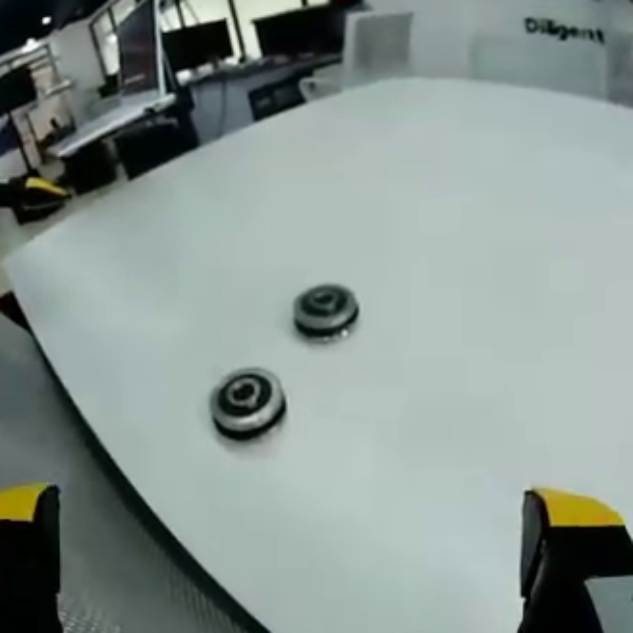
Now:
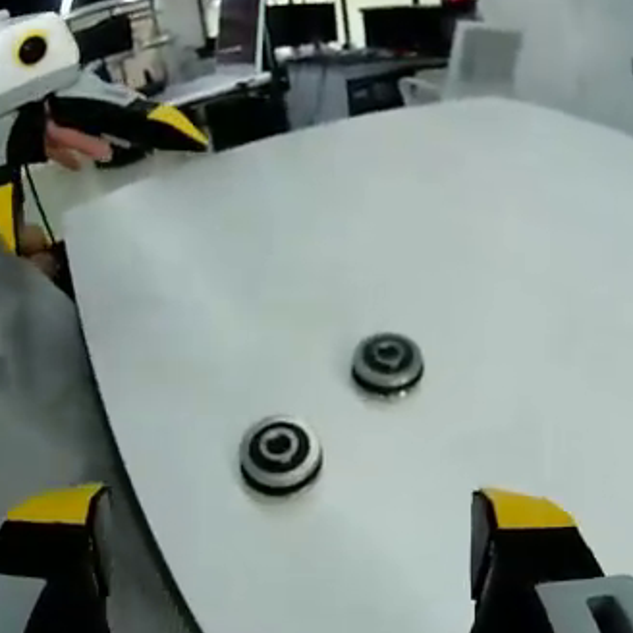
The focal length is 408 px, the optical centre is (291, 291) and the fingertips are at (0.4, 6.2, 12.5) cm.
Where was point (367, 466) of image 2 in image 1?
[326, 401]
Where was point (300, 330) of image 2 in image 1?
[240, 301]
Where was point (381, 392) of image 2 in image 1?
[323, 335]
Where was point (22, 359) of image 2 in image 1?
out of view
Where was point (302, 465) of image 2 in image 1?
[267, 405]
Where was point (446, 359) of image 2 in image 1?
[378, 299]
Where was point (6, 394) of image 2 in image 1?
out of view
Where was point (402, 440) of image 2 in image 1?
[351, 374]
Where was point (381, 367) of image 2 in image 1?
[319, 312]
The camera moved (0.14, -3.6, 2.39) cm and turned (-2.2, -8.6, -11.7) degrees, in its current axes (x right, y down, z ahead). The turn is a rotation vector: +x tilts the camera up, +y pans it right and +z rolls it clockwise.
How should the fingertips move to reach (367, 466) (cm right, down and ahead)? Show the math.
Same point in image 1: (326, 401)
Lens distortion: too large to triangulate
Estimated depth ≈ 19.9 cm
Right of the camera ≈ 4.0 cm
Down from the camera ≈ 9.2 cm
From the fingertips = (right, down, depth) − fingertips = (4.0, 9.2, 19.9) − (0.4, 6.2, 12.5) = (3.6, 3.0, 7.4) cm
Between the fingers? no
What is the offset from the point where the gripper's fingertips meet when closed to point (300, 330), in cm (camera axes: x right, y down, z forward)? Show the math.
Same point in image 1: (240, 301)
Lens distortion: small
Corrected for the turn = (240, 301) rotated by (2.2, 8.6, 11.7) degrees = (302, 281)
Shift in y = 281 − 330 = -49 px
Pixels from centre = 281 − 291 = -10 px
Depth = (focal length × move down − pixels from centre × move ahead) ÷ shift = (408 × (-3.6) − (-10) × 2.39) ÷ (-49) = (-1468.8 − (-23.9)) ÷ (-49) = -1444.9 ÷ (-49) = 29.5 cm
Right of the camera = (x − centre x) × depth ÷ focal length = (300 − 291) × 29.5 ÷ 408 = 0.7 cm
Down from the camera = (y − centre y) × depth ÷ focal length = (330 − 291) × 29.5 ÷ 408 = 2.8 cm
From the fingertips = (right, down, depth) − fingertips = (0.7, 2.8, 29.5) − (0.4, 6.2, 12.5) = (0.3, -3.4, 17.0) cm
Between the fingers? no
